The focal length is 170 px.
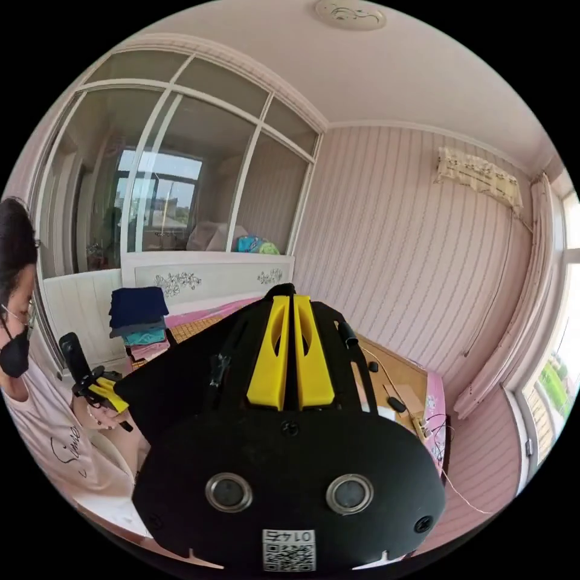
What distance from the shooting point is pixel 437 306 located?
51.57 inches

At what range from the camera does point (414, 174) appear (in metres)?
1.199

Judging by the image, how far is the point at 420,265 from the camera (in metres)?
1.367

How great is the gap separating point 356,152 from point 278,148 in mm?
912

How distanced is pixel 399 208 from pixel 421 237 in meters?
0.372

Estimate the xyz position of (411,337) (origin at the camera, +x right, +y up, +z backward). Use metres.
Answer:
(1.255, -0.435, -1.496)

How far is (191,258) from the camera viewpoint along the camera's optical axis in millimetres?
1257

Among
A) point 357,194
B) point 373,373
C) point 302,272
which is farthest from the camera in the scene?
point 302,272

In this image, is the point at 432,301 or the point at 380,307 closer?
the point at 432,301

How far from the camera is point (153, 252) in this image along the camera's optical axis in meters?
1.014

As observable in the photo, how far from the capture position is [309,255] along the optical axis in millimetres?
2112

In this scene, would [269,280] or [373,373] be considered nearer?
[373,373]

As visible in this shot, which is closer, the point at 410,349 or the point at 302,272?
the point at 410,349

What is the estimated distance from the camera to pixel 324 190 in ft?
6.029

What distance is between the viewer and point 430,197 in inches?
46.10

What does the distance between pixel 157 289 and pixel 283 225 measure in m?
1.624

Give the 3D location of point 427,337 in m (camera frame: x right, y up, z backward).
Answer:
(1.392, -0.426, -1.390)

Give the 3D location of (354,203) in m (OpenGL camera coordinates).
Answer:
(0.693, 1.034, -1.665)

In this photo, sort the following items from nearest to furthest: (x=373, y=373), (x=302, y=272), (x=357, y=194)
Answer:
(x=373, y=373) → (x=357, y=194) → (x=302, y=272)

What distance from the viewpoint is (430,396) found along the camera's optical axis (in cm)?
101.3

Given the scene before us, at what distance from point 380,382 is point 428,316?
84.6 cm

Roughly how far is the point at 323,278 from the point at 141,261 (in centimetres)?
186.2

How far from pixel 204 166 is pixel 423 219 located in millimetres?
2098
